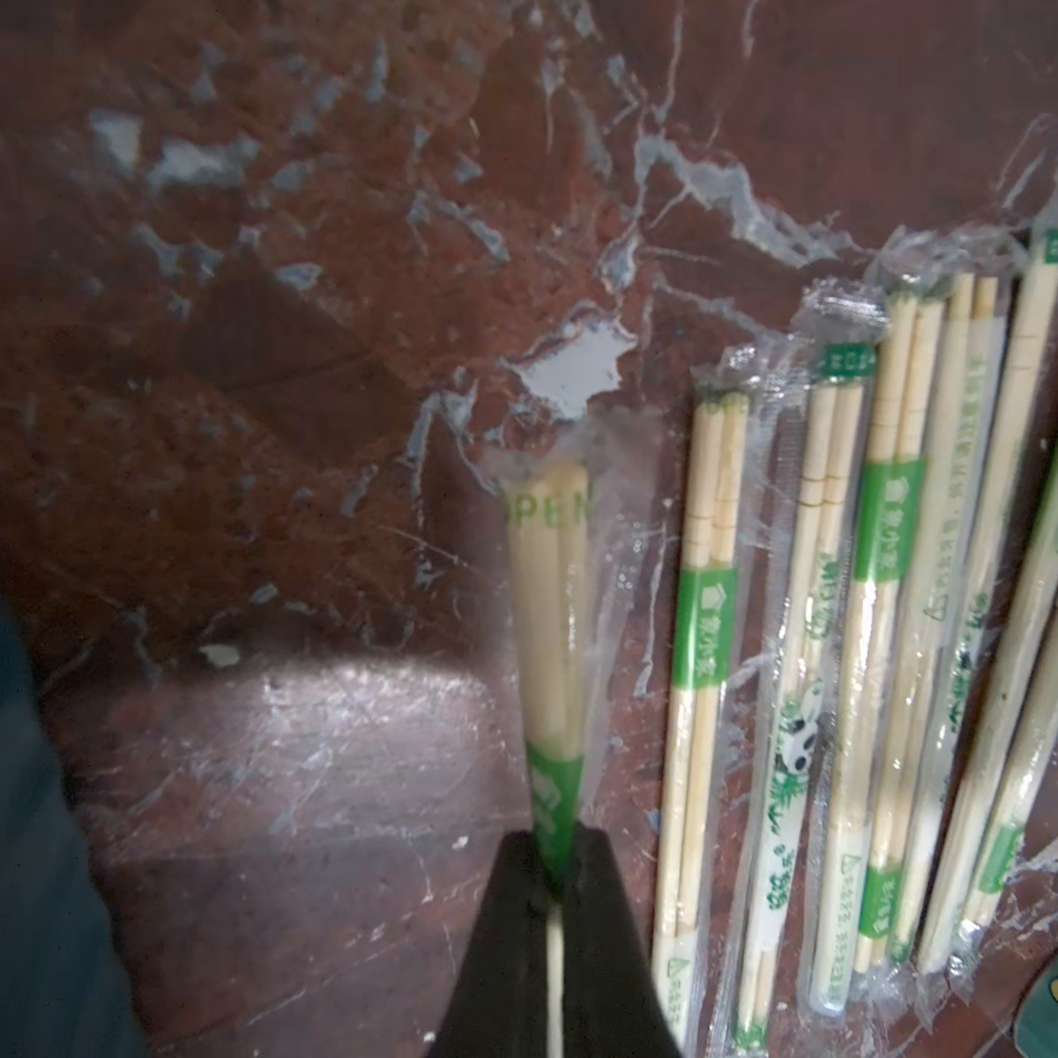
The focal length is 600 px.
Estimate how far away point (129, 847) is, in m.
0.109
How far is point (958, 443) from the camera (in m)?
0.130
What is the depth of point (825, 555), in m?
0.130
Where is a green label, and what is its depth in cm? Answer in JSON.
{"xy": [704, 585], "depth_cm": 12.2}
